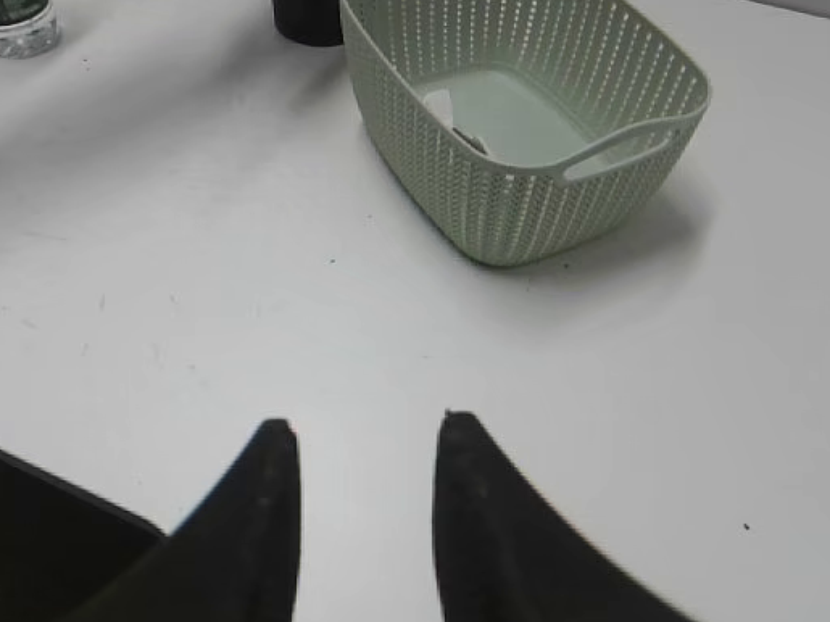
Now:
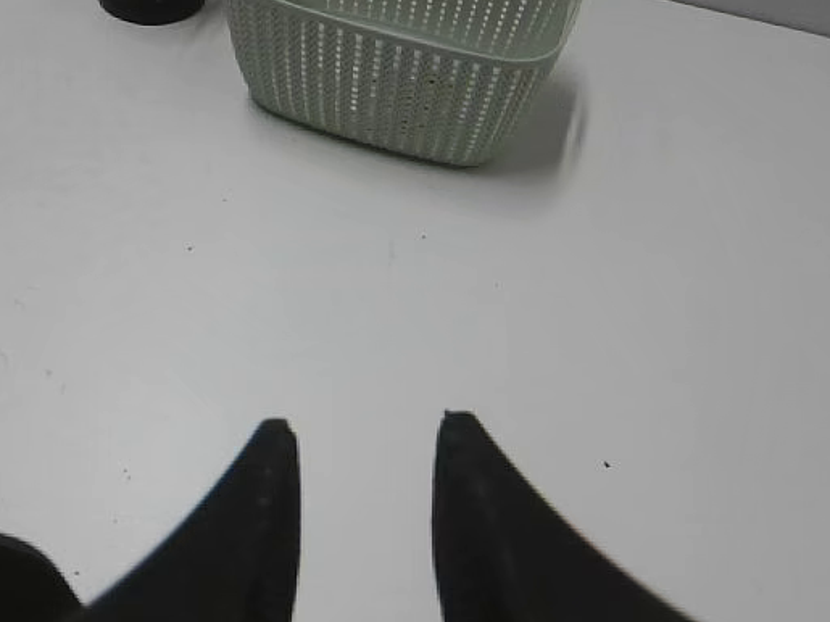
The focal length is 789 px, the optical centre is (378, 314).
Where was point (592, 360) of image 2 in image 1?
[728, 418]
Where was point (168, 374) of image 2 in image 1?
[288, 387]
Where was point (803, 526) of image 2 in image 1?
out of view
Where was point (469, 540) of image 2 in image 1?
on the gripper
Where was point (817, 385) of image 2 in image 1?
out of view
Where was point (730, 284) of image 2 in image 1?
out of view
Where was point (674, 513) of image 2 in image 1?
[805, 597]
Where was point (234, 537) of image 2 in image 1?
on the gripper
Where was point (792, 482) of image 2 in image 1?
out of view
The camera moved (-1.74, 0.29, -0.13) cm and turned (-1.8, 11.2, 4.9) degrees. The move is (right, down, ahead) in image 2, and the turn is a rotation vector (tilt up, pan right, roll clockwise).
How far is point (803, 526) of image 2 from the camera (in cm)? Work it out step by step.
Same point in image 1: out of view, so can't triangulate
Depth by eye ≈ 37.2 cm
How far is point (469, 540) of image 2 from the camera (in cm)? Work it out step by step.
Same point in image 1: it moves with the camera, so can't triangulate
Depth by eye ≈ 9.3 cm
